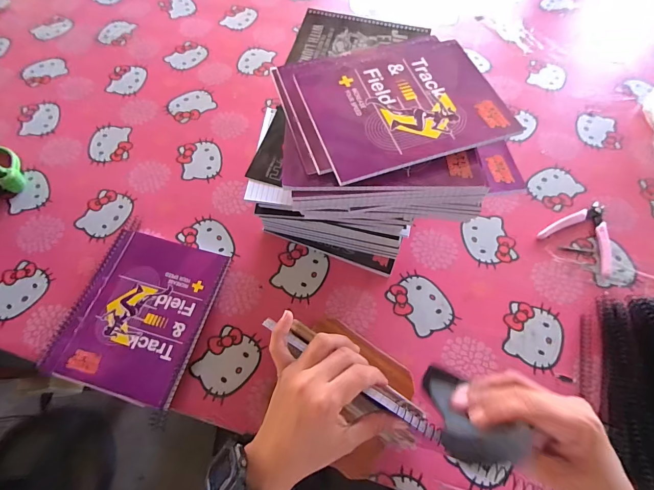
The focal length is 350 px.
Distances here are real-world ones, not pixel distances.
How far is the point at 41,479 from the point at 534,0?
6.148 ft

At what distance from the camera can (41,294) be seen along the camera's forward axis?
48.4 cm

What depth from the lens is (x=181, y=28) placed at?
2.421 feet

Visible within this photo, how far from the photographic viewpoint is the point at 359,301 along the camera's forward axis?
1.560 ft

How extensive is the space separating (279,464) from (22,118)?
2.418 feet

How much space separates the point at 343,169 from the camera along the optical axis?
326 millimetres

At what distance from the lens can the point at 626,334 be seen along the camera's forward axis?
16.79 inches

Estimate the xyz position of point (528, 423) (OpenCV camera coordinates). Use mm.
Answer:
(138, 123, 238)

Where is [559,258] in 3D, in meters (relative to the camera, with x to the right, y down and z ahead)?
(0.334, 0.019, 0.498)

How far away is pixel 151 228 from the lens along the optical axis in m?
0.52

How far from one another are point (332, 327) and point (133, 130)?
492 millimetres

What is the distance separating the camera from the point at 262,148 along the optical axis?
1.432ft

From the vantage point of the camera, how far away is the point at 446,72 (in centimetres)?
38.0

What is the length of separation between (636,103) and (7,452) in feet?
5.88

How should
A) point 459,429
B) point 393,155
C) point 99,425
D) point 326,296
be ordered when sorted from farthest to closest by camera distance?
point 99,425, point 326,296, point 393,155, point 459,429

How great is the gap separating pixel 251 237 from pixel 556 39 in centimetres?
74.8

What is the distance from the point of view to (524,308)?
1.533 ft

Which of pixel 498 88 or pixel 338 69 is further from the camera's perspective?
pixel 498 88

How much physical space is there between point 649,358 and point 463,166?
1.061 ft

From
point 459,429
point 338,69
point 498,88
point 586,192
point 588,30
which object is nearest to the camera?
point 459,429

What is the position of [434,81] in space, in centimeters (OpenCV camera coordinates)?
(11.6, -17.6, 37.4)

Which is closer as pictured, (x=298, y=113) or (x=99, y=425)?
(x=298, y=113)

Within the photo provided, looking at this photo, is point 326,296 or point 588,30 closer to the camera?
point 326,296
